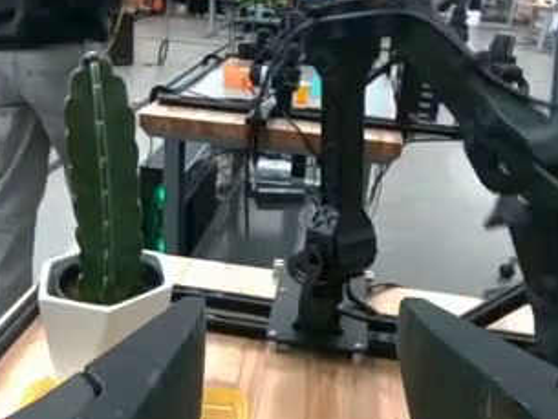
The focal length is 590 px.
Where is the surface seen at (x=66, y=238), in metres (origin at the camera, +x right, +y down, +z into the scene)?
(-1.008, 0.140, 2.770)

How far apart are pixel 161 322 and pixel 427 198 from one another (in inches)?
146.50

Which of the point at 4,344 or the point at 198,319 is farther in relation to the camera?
the point at 4,344

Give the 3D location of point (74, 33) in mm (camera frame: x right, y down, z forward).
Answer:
(-576, -493, 1652)

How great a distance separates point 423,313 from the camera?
97 millimetres

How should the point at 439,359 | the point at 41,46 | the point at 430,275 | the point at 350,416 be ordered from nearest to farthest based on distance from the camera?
the point at 439,359
the point at 350,416
the point at 41,46
the point at 430,275

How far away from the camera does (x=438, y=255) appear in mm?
2979

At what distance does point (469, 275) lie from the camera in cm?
281.9

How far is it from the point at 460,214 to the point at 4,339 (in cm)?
311.3

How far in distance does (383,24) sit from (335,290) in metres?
0.32

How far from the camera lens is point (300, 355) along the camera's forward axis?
736 millimetres

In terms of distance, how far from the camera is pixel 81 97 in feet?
1.78

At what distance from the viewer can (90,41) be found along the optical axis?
5.526ft

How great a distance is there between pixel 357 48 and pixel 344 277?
0.890 feet

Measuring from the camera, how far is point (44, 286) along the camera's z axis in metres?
0.58

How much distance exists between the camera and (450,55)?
1.859 feet

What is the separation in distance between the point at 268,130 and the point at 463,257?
1632mm

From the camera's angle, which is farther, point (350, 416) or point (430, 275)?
point (430, 275)

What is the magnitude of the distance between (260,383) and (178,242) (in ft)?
4.76

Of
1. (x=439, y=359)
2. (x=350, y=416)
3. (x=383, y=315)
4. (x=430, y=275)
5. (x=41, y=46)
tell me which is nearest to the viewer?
(x=439, y=359)

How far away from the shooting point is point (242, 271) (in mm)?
895

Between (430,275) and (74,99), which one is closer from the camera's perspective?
(74,99)

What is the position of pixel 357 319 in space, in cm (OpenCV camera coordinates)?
(10.0, 14.1, 76.1)
